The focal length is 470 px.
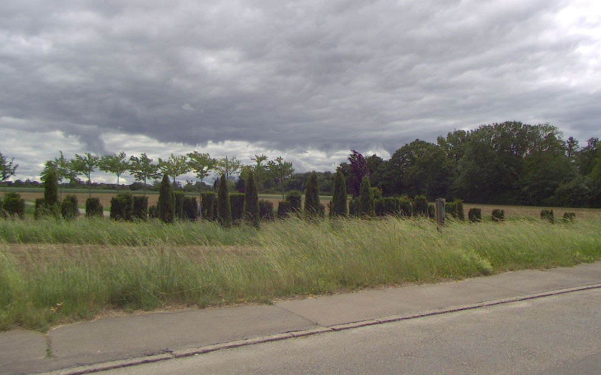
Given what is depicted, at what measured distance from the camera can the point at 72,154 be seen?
26.8m

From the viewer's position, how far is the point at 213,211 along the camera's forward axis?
22960mm

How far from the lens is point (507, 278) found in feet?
29.2

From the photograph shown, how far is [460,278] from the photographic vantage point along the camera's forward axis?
8.96 meters

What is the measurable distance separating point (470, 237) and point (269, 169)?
54.4ft

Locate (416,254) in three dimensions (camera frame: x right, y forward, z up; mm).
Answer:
(2259, 9287, -1256)

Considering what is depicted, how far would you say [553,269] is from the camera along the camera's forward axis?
32.8 feet

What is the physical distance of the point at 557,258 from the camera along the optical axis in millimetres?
11141

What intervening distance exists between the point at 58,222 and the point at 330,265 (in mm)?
12281

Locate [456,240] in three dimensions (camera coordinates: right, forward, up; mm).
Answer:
(3539, 10826, -1158)

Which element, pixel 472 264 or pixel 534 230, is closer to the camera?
pixel 472 264

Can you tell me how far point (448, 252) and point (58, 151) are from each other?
24.4 meters

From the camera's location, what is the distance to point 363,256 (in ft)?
29.3

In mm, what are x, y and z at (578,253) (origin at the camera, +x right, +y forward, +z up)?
(6889, 11940, -1570)

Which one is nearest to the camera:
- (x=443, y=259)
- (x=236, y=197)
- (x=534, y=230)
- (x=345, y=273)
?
(x=345, y=273)

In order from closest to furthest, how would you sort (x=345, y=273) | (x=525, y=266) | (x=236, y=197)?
(x=345, y=273) < (x=525, y=266) < (x=236, y=197)

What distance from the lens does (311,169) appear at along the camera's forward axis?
19959 mm

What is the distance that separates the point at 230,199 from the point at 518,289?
1487 centimetres

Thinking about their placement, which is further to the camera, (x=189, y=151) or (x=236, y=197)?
(x=189, y=151)

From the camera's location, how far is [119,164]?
26765mm

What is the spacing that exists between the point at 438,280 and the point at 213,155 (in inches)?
809

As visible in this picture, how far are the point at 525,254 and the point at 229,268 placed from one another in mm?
7179
